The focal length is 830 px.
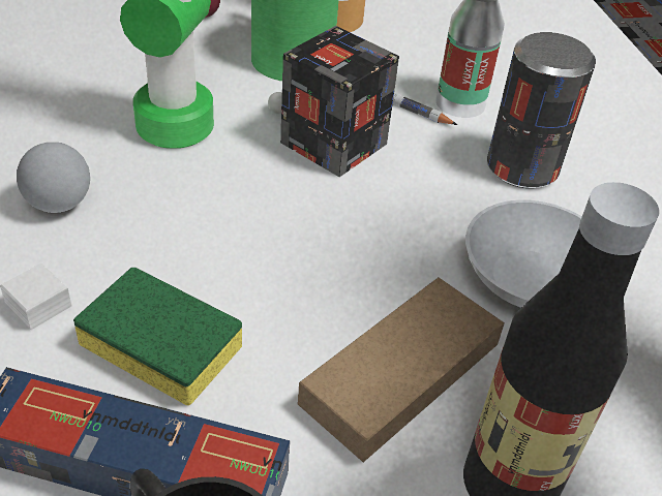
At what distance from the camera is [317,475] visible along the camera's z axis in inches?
20.43

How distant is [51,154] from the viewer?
0.64 m

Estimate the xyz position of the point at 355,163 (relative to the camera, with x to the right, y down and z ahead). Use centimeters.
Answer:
(2.2, -7.5, 74.3)

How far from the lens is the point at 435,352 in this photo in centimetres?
56.4

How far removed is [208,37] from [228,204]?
0.27 metres

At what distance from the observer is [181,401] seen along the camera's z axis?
0.55 metres

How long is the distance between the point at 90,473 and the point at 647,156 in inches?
22.68

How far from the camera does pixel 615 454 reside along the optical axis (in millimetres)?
546

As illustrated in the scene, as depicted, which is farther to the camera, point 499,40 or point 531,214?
point 499,40

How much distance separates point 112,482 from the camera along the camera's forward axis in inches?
19.01

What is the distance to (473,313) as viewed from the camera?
1.942ft

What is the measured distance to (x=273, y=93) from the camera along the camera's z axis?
78.9 cm

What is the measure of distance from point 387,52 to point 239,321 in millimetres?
282

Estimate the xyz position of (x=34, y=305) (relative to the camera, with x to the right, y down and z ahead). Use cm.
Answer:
(-20.6, 4.0, 57.6)

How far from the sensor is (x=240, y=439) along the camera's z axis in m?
0.49

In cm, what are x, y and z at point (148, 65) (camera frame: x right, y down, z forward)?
(-15.7, -15.7, 71.1)

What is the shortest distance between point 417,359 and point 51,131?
1.349 ft

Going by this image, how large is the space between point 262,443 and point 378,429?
75mm

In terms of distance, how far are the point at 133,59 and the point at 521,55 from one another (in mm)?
401
